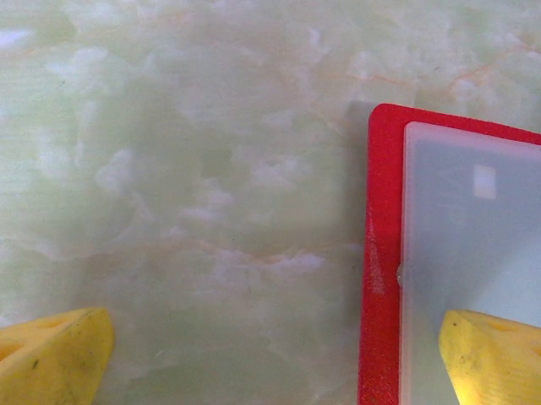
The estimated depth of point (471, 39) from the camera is 13.0cm.
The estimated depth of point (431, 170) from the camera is 10.9cm.
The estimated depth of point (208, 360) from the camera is 9.7cm.
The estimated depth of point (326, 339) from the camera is 10.2cm.
